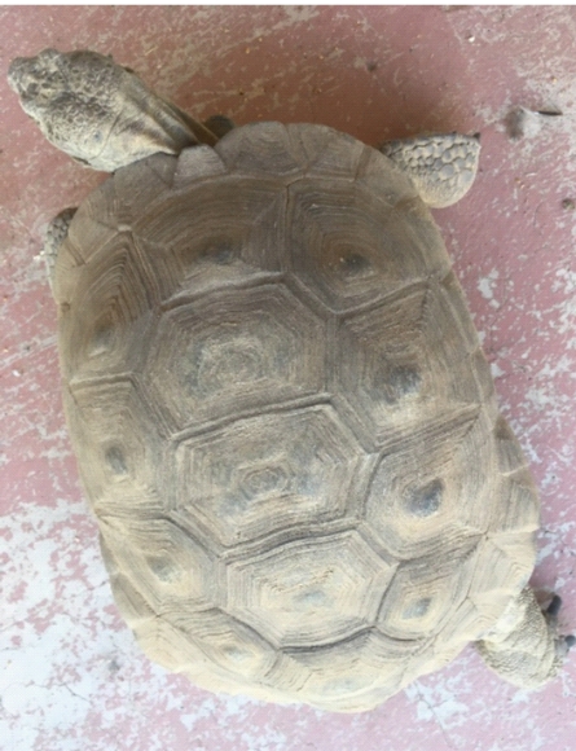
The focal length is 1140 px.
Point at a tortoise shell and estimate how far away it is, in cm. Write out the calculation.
Location: (288, 418)
Edge pixels: (194, 149), (381, 698)
Apparent size = √((381 − 194)² + (698 − 149)²) = 580 px
True size ≈ 25.0 cm
Distance from the camera = focal length × true size ÷ apparent size = 1140 × 25.0 ÷ 580 = 49.1 cm
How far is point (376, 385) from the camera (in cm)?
47.2
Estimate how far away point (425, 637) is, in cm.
51.6
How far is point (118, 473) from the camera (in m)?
0.490
